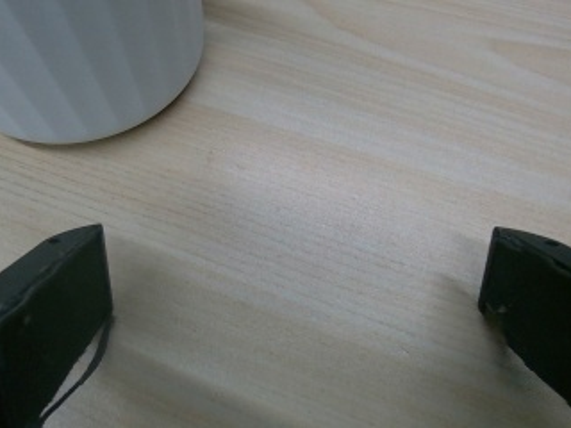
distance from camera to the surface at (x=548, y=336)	2.9 inches
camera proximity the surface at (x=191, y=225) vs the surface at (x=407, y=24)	the surface at (x=191, y=225)
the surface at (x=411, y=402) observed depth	3.6 inches
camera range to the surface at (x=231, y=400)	3.4 inches
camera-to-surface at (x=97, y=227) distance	3.0 inches
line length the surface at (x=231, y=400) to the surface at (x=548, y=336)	2.6 inches
